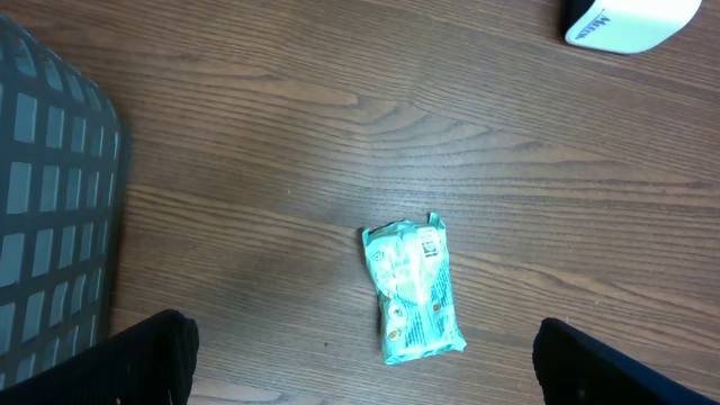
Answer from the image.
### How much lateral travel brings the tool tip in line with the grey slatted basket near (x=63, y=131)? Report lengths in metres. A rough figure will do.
Left by 0.18 m

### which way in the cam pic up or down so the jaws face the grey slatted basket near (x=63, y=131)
Up

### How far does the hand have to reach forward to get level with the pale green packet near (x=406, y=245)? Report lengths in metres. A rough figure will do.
0.20 m

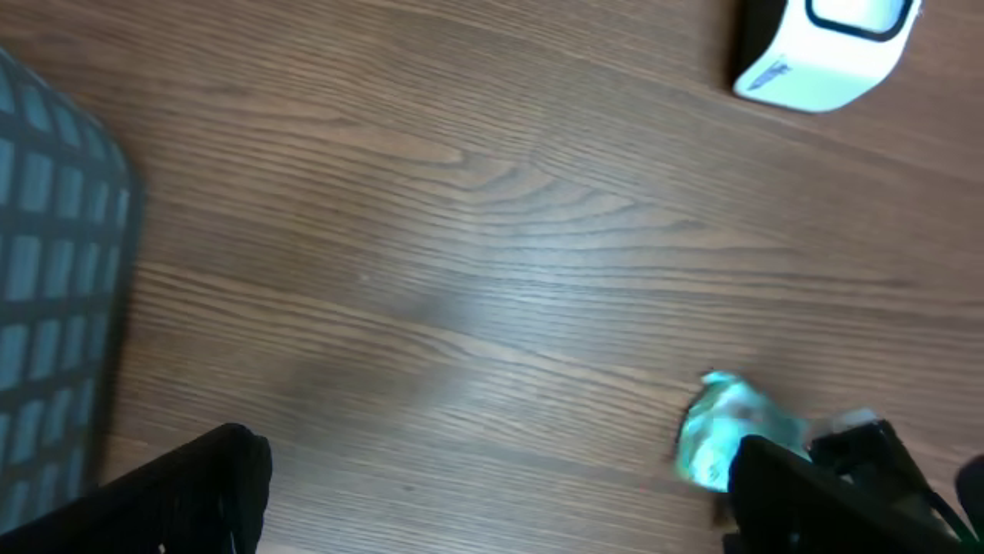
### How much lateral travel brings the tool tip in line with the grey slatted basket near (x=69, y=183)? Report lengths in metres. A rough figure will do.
Left by 0.19 m

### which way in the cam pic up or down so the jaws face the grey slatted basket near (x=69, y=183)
Up

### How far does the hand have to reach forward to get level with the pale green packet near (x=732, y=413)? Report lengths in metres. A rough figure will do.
0.21 m

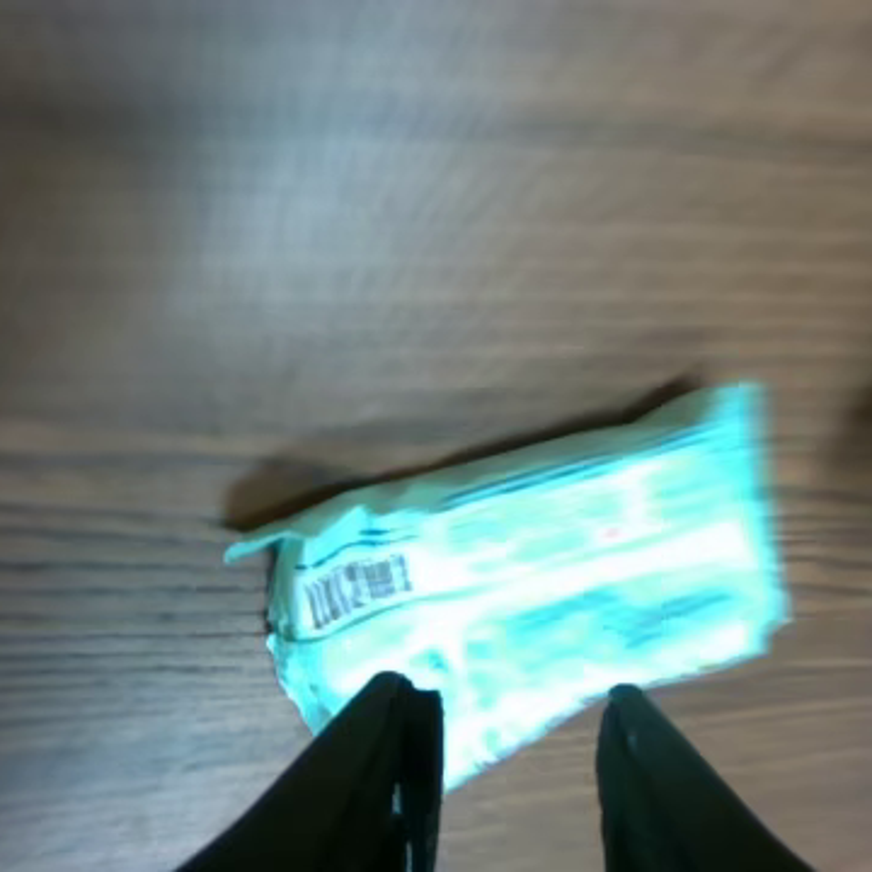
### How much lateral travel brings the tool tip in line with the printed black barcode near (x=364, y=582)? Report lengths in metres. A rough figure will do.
Left by 0.03 m

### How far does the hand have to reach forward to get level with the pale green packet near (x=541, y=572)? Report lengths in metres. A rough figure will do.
0.08 m

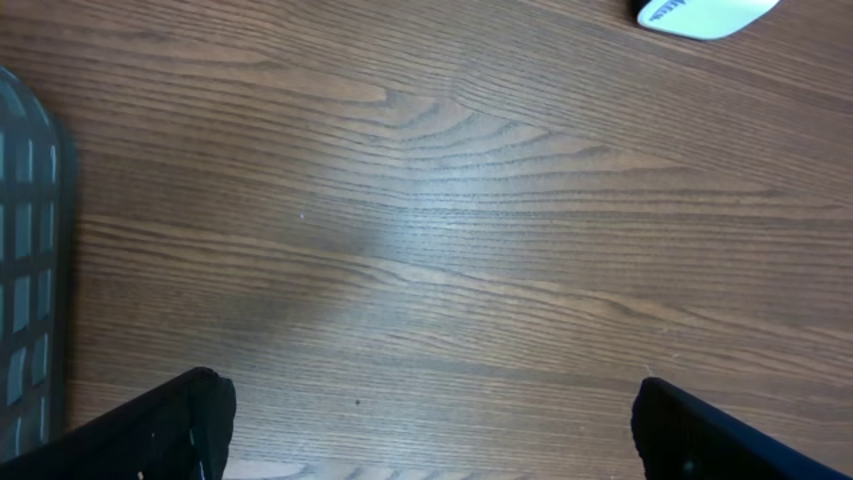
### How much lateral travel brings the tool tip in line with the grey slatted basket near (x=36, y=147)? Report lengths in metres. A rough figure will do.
Left by 0.20 m

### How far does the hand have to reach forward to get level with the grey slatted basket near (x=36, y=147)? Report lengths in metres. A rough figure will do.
0.15 m

